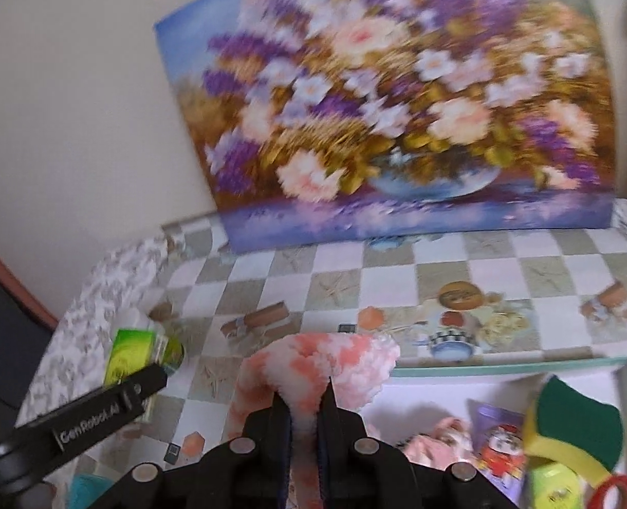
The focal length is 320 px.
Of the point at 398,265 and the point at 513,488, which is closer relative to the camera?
the point at 513,488

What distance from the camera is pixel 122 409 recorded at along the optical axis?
0.373ft

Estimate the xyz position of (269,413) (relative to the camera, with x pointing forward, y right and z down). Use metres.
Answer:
(0.088, -0.014, 0.049)

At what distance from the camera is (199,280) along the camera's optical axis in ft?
1.61

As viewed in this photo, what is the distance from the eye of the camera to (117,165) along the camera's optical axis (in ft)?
1.81

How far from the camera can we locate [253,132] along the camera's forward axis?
394 mm

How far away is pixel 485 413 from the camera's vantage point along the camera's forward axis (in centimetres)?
21.4

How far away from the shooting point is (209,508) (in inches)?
1.84

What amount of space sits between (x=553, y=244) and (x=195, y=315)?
1.680ft

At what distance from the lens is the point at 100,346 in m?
0.46

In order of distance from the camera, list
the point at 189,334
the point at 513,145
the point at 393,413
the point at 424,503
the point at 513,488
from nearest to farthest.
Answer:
the point at 424,503 < the point at 513,488 < the point at 393,413 < the point at 513,145 < the point at 189,334

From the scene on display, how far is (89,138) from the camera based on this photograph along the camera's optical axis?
51.4cm

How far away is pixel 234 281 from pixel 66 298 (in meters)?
1.07

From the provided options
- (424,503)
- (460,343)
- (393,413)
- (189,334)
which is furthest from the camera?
(189,334)

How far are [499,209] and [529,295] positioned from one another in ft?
0.40

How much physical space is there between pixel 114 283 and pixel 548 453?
0.76m

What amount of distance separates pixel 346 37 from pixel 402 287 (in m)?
0.31

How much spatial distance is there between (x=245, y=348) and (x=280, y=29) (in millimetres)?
400

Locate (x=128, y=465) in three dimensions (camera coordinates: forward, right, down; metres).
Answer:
(0.280, -0.235, 0.258)

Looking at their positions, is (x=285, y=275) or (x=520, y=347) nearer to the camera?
(x=520, y=347)

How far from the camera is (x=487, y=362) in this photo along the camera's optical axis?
0.26 m

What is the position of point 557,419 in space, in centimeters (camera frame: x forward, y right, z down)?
(16.1, 18.9, 11.4)

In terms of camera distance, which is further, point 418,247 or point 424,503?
point 418,247
